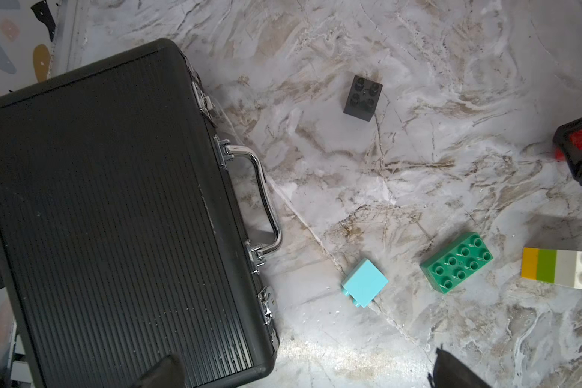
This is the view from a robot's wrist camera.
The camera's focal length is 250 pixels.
Which side of the photo is the black case at (97,153) on, right or left?
A) right B) left
B

Is the black case at (97,153)'s pixel x-coordinate less than half the image width?
A) yes B) no
A

